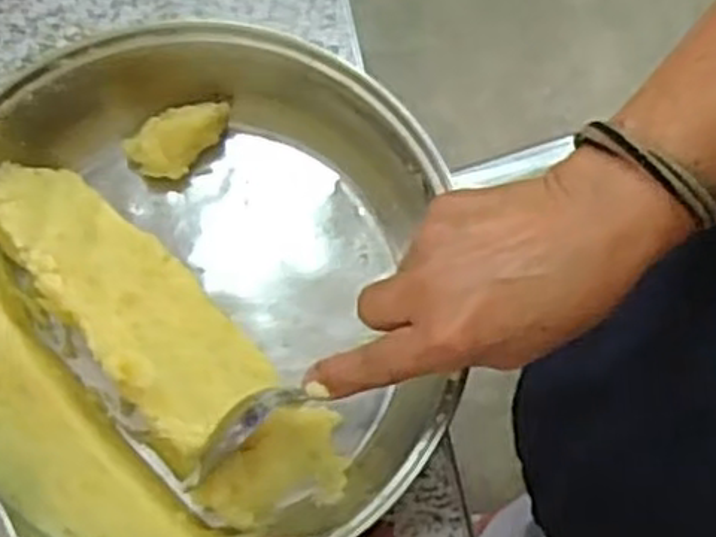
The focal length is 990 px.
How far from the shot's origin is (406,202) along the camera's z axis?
20.36 inches

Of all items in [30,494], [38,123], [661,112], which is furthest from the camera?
[38,123]

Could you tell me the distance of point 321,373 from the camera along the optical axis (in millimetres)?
432

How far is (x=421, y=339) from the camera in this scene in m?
0.389

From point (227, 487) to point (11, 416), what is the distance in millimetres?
112

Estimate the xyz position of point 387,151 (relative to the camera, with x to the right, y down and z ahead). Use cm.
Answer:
(1.5, -6.1, 51.2)

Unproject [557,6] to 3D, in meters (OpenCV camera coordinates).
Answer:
(0.278, -0.367, 1.396)

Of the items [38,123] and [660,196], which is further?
[38,123]

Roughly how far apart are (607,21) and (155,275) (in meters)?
1.064

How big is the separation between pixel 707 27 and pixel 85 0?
36.3cm

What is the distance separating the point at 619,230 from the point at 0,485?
306 mm

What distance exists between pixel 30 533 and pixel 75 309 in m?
0.107

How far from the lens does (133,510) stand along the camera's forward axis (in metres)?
0.469

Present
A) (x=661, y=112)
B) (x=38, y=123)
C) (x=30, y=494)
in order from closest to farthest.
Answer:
(x=661, y=112) < (x=30, y=494) < (x=38, y=123)

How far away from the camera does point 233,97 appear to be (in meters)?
0.533

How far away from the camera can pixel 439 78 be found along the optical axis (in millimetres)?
1346

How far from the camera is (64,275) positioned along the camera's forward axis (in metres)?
0.486

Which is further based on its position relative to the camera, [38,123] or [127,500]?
[38,123]

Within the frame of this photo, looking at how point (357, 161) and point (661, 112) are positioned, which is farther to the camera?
point (357, 161)

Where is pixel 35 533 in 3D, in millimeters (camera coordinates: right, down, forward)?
(-152, 124, 461)

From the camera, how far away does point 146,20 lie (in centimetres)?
57.4

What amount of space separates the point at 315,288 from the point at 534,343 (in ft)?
0.573

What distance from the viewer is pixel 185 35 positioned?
501 mm
